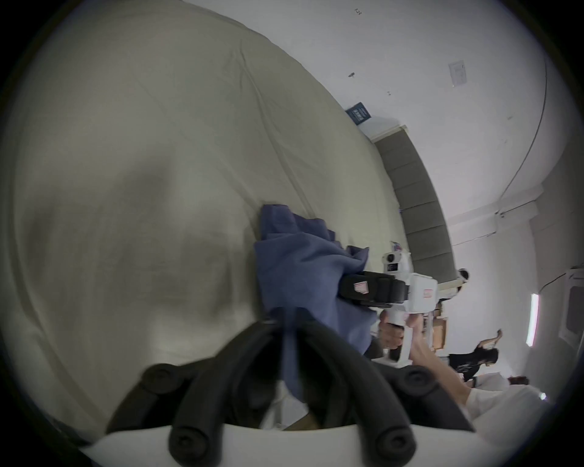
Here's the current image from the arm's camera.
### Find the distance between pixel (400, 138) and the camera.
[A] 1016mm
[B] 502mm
A

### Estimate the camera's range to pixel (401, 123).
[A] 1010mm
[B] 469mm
A

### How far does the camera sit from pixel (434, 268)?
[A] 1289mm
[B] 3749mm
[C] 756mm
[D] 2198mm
C

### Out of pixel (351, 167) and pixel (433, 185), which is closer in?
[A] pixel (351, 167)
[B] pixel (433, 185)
A

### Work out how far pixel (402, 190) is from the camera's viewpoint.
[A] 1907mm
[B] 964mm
B

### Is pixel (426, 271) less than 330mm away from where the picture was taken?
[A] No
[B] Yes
A

